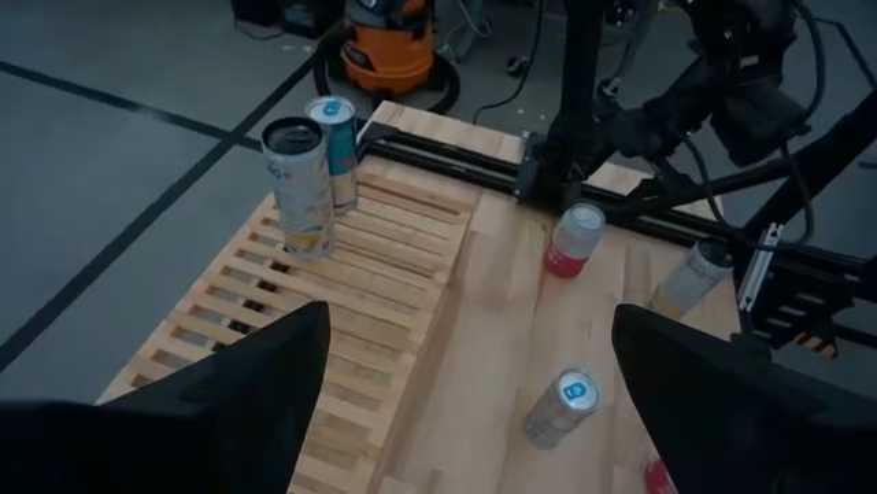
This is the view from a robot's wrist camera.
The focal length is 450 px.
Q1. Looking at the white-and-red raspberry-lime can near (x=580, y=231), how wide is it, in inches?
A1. Close to 2.6 in.

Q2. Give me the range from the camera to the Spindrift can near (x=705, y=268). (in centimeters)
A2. Close to 60.4 cm.

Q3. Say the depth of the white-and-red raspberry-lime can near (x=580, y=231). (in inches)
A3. Close to 26.1 in.

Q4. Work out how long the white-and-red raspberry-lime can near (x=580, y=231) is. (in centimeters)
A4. Best guess, 12.7 cm.

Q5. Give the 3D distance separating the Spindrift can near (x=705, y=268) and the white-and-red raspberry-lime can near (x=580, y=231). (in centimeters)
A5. Best guess: 17.3 cm.

